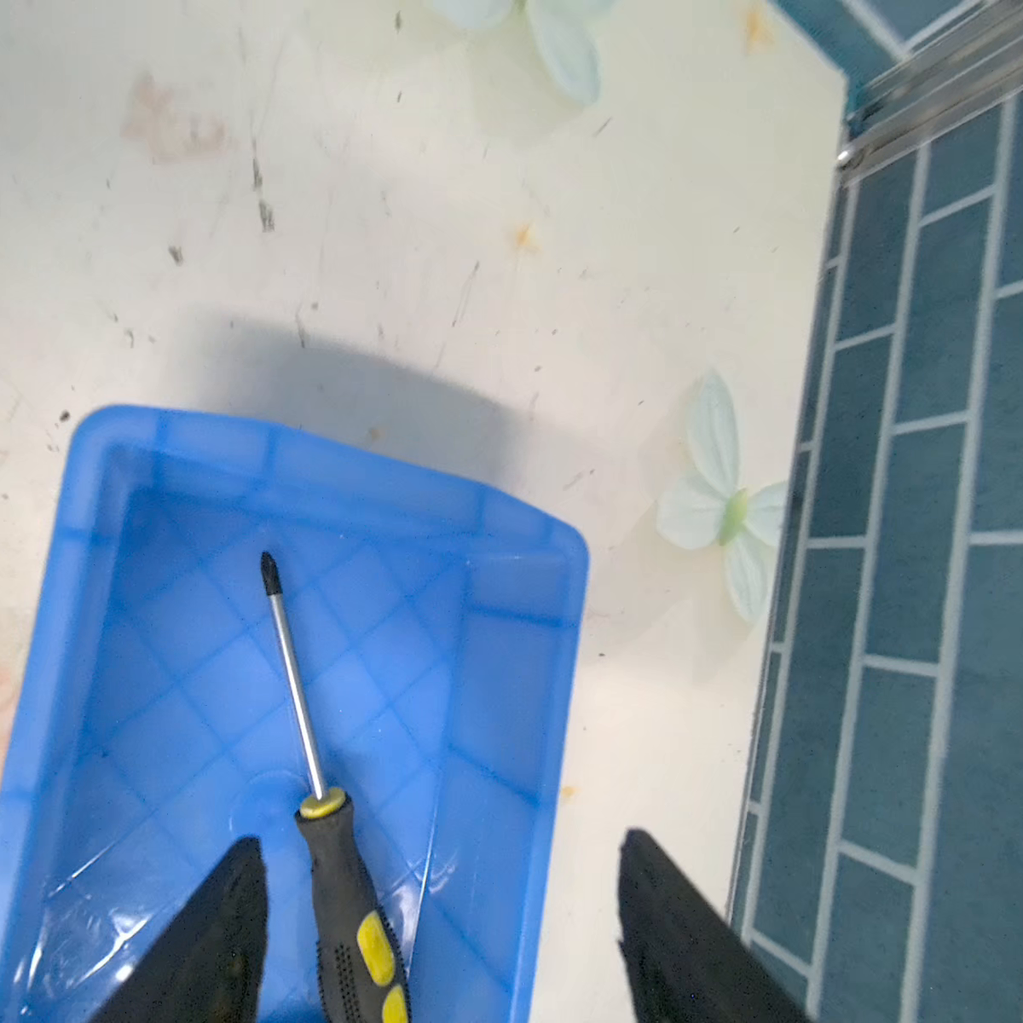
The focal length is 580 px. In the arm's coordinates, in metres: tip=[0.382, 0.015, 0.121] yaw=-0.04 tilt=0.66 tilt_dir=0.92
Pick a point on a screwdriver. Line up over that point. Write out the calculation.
Screwdriver: at (360, 974)
Where the gripper would land: (298, 716)
Error right in the image ≈ 0.016 m
Error up in the image ≈ -0.070 m
Image right, in the arm's axes = (cos(yaw), sin(yaw)) = (cos(-0.04), sin(-0.04)) = (0.999, -0.040)
Image up, in the arm's axes = (-sin(yaw), cos(yaw)) = (0.040, 0.999)
Move = error right * image right + error up * image up = 0.016 * (0.999, -0.040) + (-0.070) * (0.040, 0.999) = (0.013, -0.071) m
Goal = tip + move = (0.382, 0.015) + (0.013, -0.071) = (0.395, -0.056) m
Distance to move = sqrt(0.013^2 + (-0.071)^2) = 0.072 m
Lined up to begin with (within 0.02 m)? 0.072 >= 0.02, so no
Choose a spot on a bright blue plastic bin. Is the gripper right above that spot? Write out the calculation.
Bright blue plastic bin: at (433, 577)
Where the gripper would land: (298, 716)
Error right in the image ≈ 0.048 m
Error up in the image ≈ 0.042 m
Image right, in the arm's axes = (cos(yaw), sin(yaw)) = (cos(-0.04), sin(-0.04)) = (0.999, -0.040)
Image up, in the arm's axes = (-sin(yaw), cos(yaw)) = (0.040, 0.999)
Move = error right * image right + error up * image up = 0.048 * (0.999, -0.040) + 0.042 * (0.040, 0.999) = (0.050, 0.040) m
Goal = tip + move = (0.382, 0.015) + (0.050, 0.040) = (0.432, 0.055) m
Distance to move = sqrt(0.050^2 + 0.040^2) = 0.064 m
Lined up (within 0.02 m)? 0.064 >= 0.02, so no
